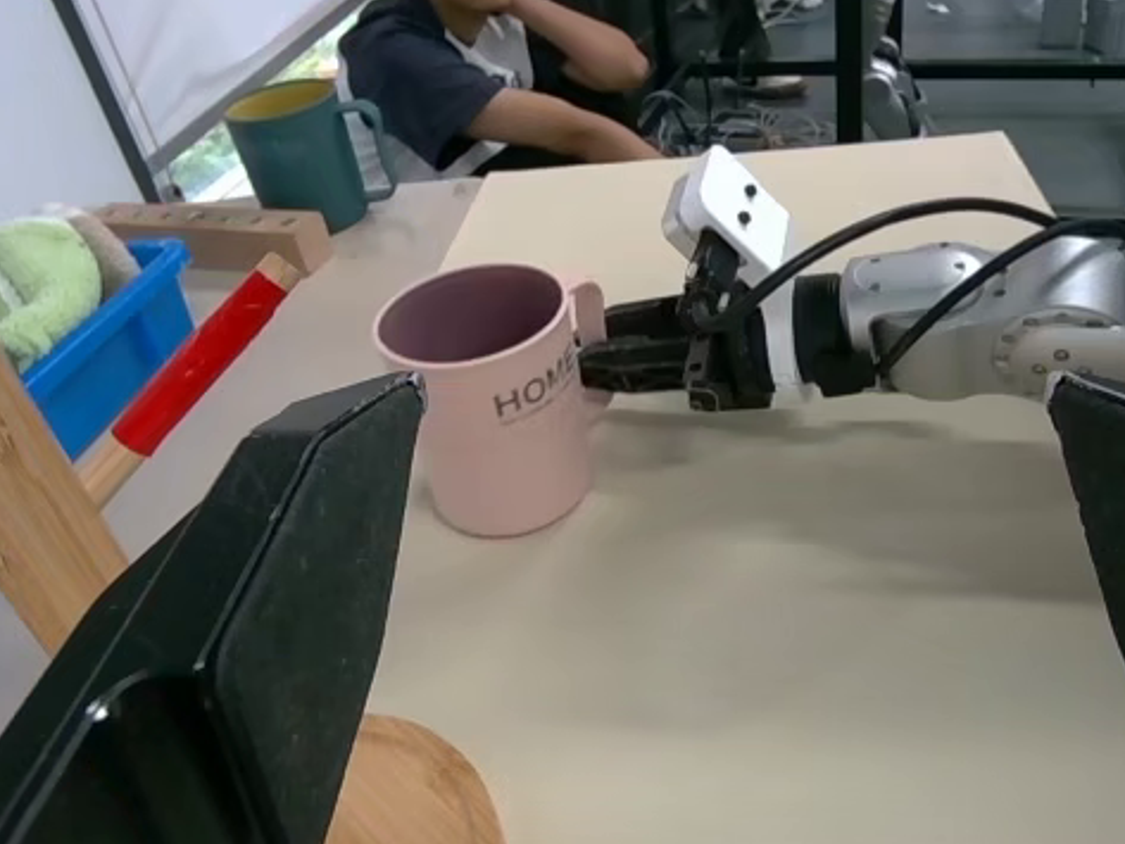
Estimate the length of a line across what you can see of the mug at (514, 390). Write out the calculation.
Real size ≈ 12.2 cm
Edges: (470, 268), (561, 516)
Apparent size = √((561 - 470)² + (516 - 268)²) = 264 px
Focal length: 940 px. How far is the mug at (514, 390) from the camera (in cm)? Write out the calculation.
Depth = focal length × real size / apparent size = 940 × 12.2 / 264 = 43.4 cm
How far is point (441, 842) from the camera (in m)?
0.291
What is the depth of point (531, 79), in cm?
136.5
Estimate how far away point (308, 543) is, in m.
0.072
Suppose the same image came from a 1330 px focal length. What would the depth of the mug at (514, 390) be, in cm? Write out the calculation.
Depth = focal length × real size / apparent size = 1330 × 12.2 / 264 = 61.5 cm
